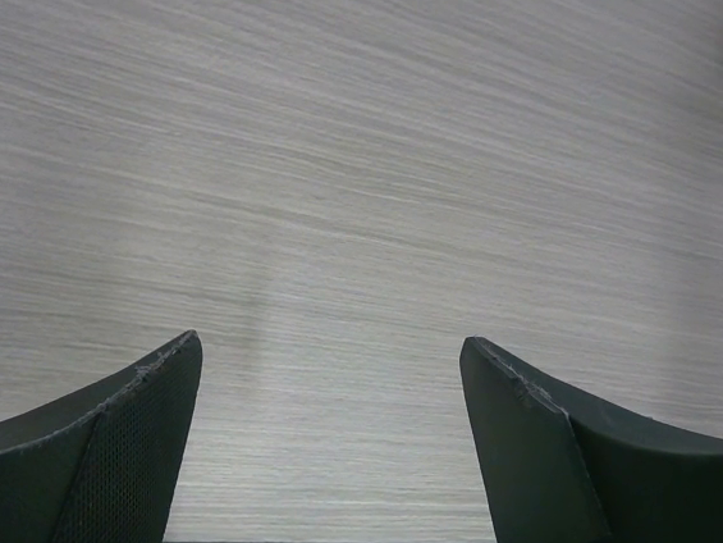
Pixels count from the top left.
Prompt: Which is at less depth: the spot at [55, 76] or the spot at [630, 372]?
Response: the spot at [55, 76]

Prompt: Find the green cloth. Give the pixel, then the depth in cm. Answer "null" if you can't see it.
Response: null

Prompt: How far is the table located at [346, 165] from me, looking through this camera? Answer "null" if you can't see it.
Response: about 38.6 cm

